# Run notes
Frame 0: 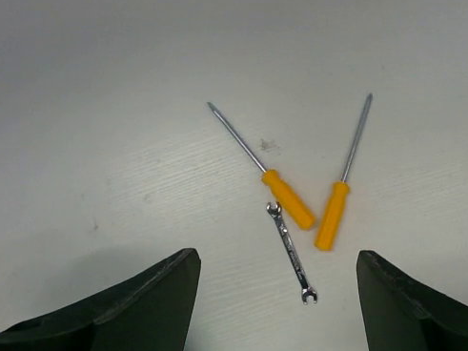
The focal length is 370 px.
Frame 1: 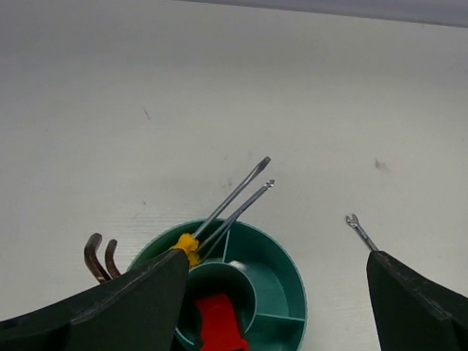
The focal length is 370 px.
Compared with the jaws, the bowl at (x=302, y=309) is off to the right.
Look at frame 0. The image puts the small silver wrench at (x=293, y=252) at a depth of 369 mm.
